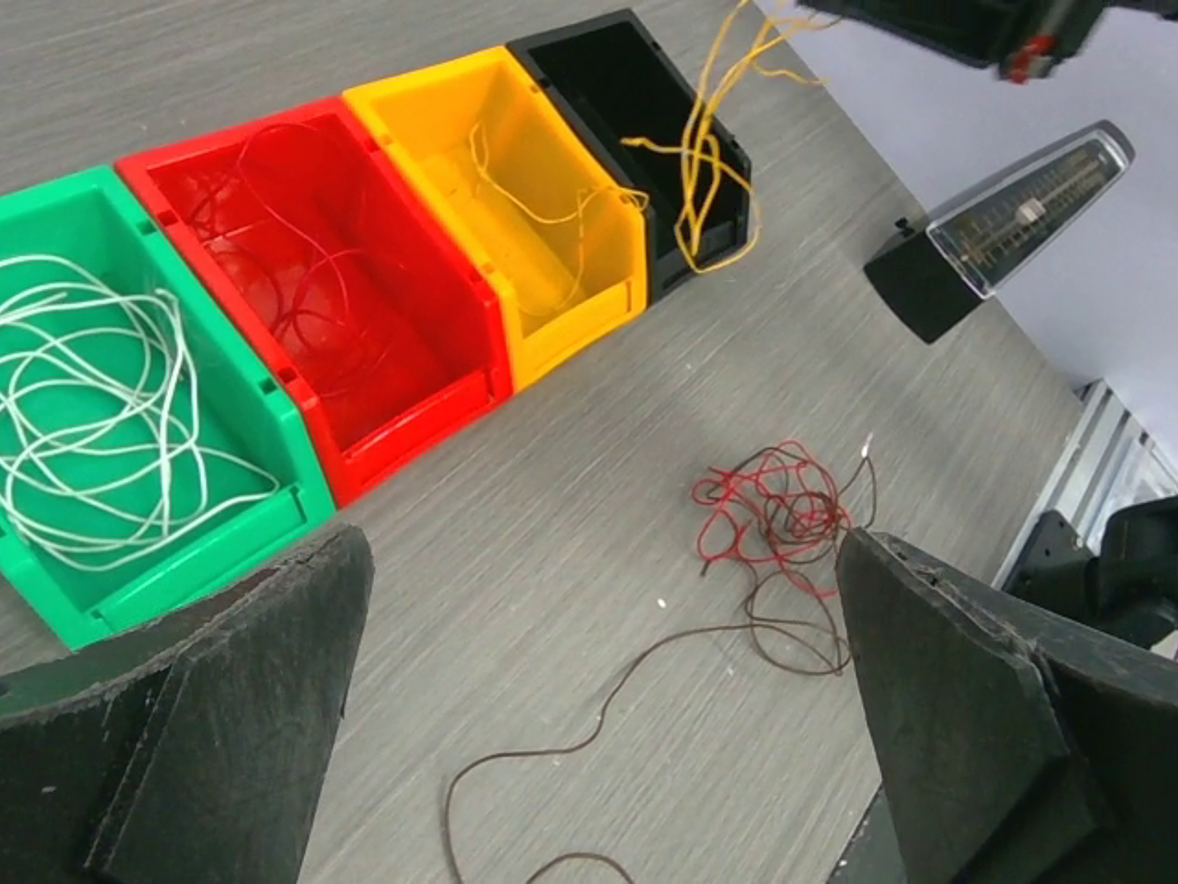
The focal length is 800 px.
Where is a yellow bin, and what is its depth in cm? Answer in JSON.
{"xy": [483, 146], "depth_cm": 53.6}
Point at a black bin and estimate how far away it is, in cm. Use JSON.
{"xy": [595, 63], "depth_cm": 58.0}
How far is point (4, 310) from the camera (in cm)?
36.3
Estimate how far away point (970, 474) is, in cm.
67.7
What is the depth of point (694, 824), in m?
0.454
